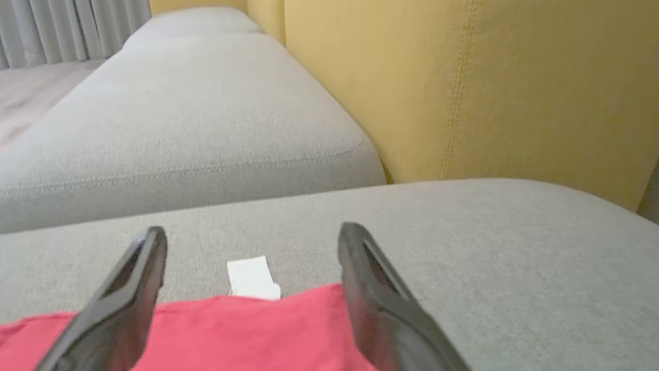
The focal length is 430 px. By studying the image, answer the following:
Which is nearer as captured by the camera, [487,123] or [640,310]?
[640,310]

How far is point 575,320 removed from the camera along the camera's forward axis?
0.804ft

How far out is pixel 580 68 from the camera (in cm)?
49.9

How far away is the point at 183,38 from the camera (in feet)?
4.210

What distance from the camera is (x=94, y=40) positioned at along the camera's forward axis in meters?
3.045

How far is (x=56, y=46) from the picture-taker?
9.795 feet

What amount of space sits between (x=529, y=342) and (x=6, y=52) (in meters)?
3.833

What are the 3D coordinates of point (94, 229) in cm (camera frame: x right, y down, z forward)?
(-18.4, 3.4, 31.1)

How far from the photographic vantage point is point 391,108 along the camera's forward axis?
60.7 cm

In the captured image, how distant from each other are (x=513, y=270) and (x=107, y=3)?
350.5 centimetres

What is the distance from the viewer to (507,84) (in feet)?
1.619

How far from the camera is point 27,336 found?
192mm

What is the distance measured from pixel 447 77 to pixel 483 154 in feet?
0.319

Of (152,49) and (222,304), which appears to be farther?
(152,49)

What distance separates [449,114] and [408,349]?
0.471 m

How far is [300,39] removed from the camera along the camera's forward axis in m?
1.178

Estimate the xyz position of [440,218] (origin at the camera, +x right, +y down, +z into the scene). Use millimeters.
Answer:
(81, 26, 342)

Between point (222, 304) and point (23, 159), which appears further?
point (23, 159)

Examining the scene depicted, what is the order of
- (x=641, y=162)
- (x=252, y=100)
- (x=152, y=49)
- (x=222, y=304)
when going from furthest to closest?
1. (x=152, y=49)
2. (x=252, y=100)
3. (x=641, y=162)
4. (x=222, y=304)

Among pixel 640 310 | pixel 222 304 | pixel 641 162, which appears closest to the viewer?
pixel 222 304

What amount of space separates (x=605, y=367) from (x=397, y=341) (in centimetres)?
18.8

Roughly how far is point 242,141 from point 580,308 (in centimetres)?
40.9

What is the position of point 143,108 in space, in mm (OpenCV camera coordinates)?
(-284, -119, 625)
